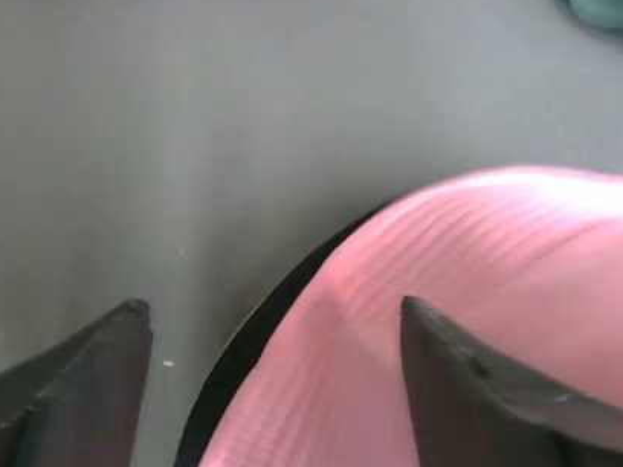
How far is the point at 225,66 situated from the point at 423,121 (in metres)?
0.110

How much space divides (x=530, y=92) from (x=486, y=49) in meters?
0.036

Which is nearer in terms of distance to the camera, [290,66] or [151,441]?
[151,441]

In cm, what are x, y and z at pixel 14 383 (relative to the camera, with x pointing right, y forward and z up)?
(-4.6, 8.8, -2.3)

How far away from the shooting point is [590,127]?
36.3 cm

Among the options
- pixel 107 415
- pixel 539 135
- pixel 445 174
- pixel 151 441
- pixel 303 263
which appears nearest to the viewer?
pixel 107 415

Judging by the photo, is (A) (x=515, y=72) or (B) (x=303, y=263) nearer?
(B) (x=303, y=263)

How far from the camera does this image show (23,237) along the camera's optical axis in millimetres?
246

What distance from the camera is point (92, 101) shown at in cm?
26.6

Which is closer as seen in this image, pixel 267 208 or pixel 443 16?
pixel 267 208

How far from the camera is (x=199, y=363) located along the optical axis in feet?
0.858

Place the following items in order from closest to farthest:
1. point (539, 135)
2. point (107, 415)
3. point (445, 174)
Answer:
point (107, 415) < point (445, 174) < point (539, 135)

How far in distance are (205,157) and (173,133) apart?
0.019 m

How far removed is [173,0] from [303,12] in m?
0.067

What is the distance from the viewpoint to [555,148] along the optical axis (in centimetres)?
35.1

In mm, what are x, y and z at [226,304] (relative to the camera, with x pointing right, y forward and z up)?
(-39, 270, -32)

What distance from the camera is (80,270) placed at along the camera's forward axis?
0.251 metres

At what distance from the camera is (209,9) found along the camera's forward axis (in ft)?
0.964

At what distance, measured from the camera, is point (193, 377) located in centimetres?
25.9

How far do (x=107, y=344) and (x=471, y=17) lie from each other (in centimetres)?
30.7

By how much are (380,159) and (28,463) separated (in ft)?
0.841

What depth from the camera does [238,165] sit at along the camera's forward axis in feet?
0.934

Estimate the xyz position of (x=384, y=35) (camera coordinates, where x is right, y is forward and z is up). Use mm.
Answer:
(39, 326, 107)
